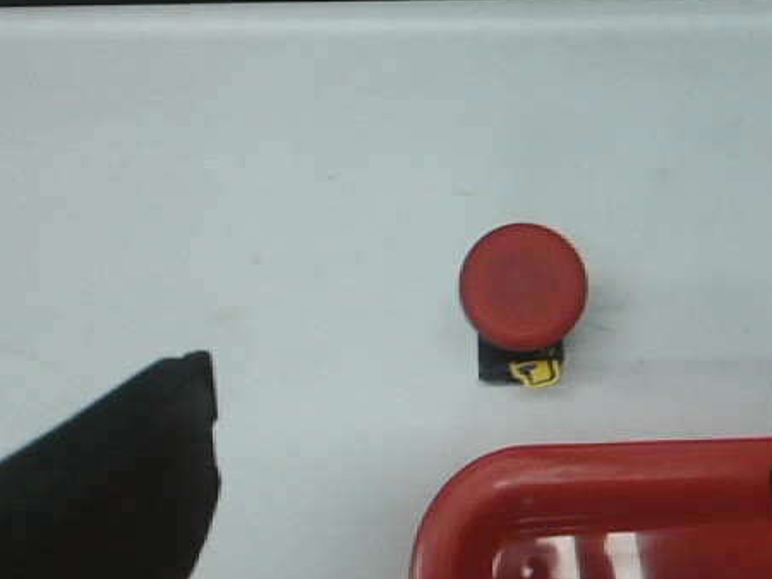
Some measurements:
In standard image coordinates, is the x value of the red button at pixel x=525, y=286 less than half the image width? no
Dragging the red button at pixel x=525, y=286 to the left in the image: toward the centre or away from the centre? toward the centre
